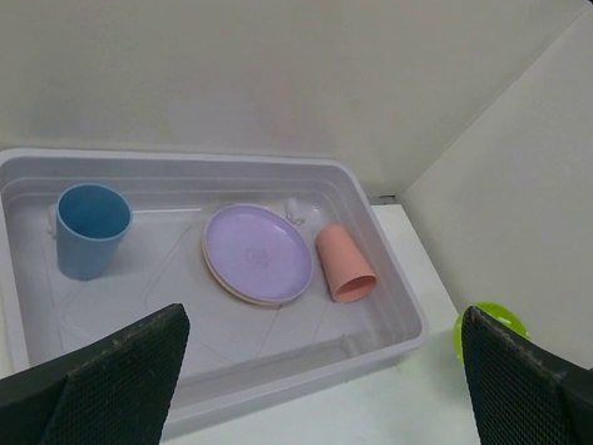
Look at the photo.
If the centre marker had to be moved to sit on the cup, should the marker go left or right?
Left
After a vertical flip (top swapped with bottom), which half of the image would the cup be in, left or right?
Left
